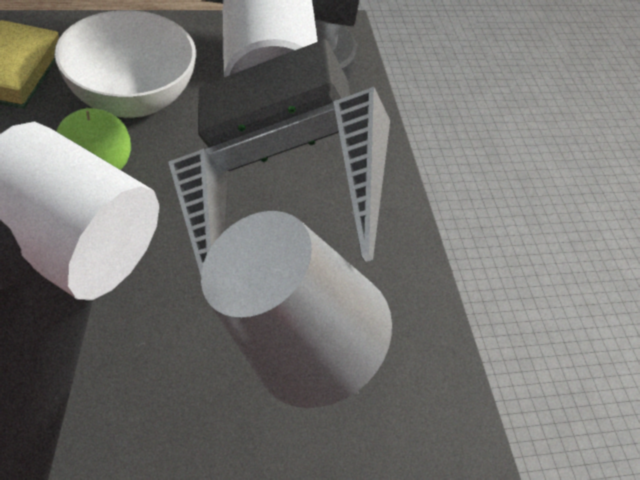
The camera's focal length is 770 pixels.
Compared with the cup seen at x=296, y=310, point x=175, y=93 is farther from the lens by 38.8 cm.
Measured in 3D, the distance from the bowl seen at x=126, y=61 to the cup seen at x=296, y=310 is 54.5 cm.
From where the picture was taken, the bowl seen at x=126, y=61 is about 82.3 cm away.
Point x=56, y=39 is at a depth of 81.4 cm.
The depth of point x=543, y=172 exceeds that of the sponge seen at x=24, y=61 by 123.4 cm.
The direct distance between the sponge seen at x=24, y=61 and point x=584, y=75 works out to 189.7 cm.
